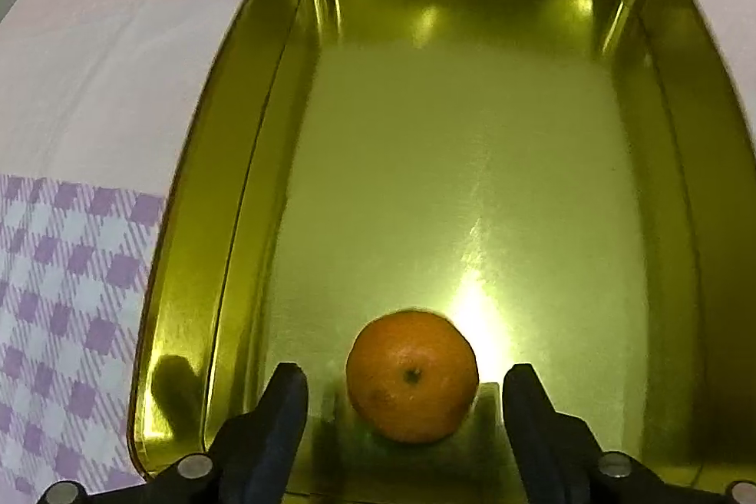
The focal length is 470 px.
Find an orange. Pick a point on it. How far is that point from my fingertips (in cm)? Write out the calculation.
Where the fingertips would meet: pixel (404, 377), depth ≈ 13.1 cm
Orange: pixel (410, 370), depth ≈ 12.1 cm
Forward = object depth - fingertip depth = 12.1 - 13.1 = -1.0 cm
Right of the fingertips ≈ 0.2 cm
Down from the fingertips ≈ -0.4 cm
Straight-line distance = √(forward² + right² + down²) = √((-1.0)² + 0.2² + (-0.4)²) = 1.1 cm
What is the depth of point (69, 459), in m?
0.14
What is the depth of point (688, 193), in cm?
16.8
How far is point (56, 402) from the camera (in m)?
0.14
